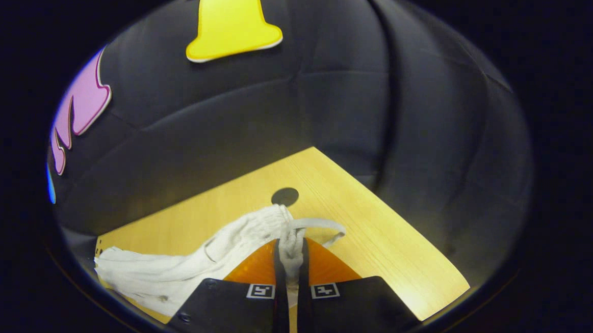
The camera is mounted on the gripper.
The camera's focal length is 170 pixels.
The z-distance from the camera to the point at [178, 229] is 27.2 centimetres.
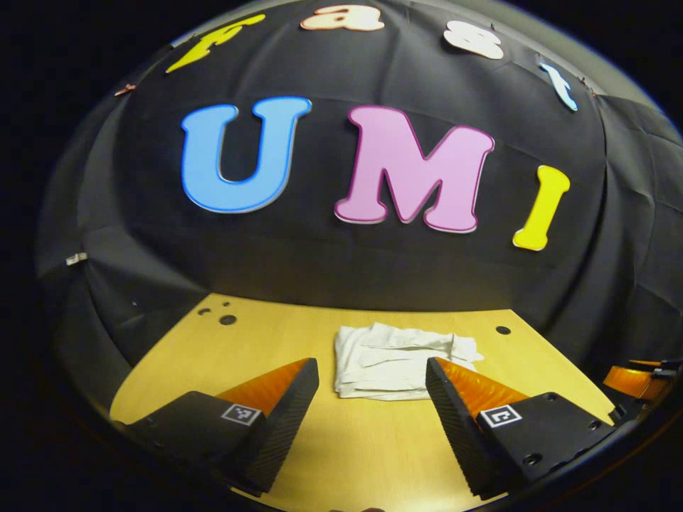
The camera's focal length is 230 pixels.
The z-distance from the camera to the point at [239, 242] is 54.1 centimetres.
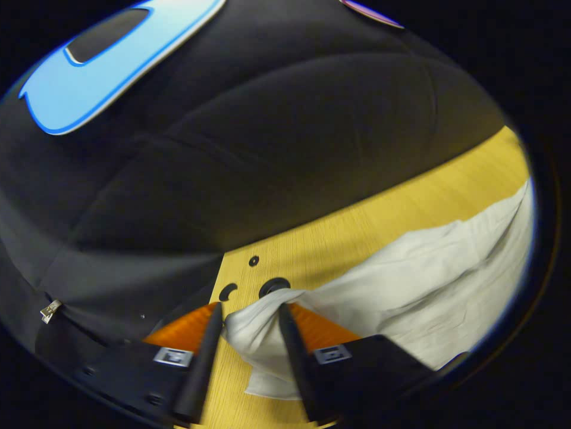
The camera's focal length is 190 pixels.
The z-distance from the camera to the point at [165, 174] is 18.5 centimetres.
